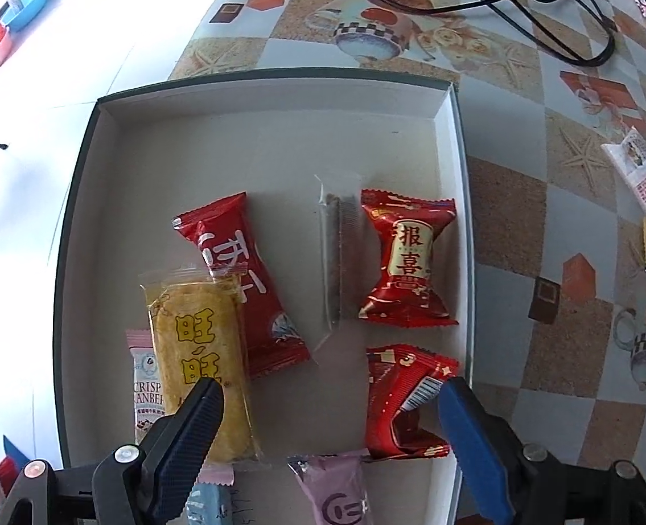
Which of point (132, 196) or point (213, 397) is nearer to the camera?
point (213, 397)

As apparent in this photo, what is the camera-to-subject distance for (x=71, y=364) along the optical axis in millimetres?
158

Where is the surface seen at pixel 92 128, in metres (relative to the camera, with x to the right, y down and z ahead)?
(-0.140, -0.085, 0.169)

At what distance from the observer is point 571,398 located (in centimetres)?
16.3

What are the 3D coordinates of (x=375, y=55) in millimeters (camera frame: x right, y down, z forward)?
(34, -139, 203)

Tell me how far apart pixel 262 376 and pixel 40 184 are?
9.38 inches

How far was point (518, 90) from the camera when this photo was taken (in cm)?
19.6

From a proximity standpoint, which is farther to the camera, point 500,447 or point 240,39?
point 240,39

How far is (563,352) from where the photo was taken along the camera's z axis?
169 millimetres

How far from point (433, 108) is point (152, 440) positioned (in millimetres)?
197

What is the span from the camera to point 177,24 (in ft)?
0.715

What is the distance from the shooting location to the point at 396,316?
0.150 meters

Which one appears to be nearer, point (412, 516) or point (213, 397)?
point (213, 397)

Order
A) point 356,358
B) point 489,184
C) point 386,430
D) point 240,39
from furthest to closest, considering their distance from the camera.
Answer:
1. point 240,39
2. point 489,184
3. point 356,358
4. point 386,430

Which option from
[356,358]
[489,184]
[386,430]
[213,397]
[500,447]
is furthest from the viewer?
[489,184]

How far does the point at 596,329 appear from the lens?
0.169m

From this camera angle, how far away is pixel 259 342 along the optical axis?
15.6 centimetres

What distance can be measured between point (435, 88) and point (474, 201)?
67 millimetres

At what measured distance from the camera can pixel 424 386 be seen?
13.5 centimetres

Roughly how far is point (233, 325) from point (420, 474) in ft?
0.409

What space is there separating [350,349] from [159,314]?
9.1 centimetres

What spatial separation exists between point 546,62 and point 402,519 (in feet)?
1.089

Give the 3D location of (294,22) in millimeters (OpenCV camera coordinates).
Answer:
(-21, -175, 211)
